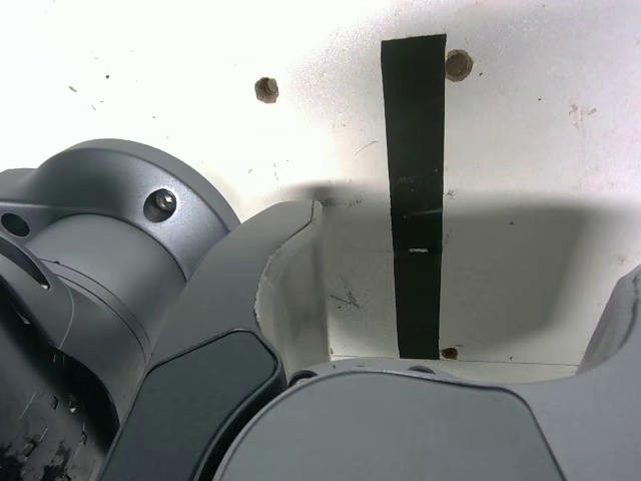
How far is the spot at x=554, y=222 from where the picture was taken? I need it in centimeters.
14.8cm
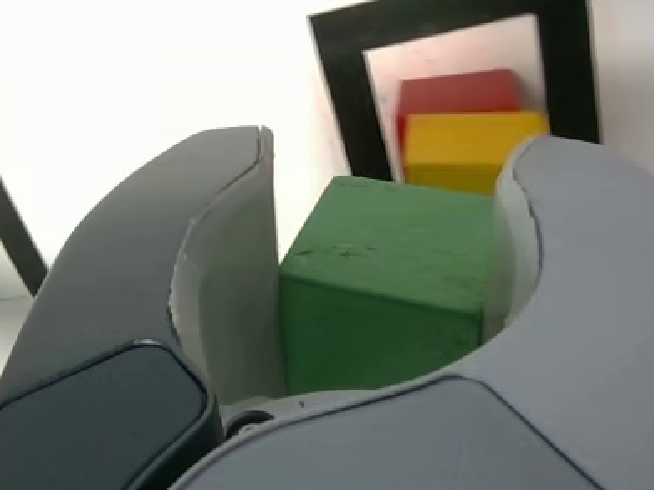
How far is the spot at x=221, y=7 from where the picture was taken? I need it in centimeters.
24.5cm
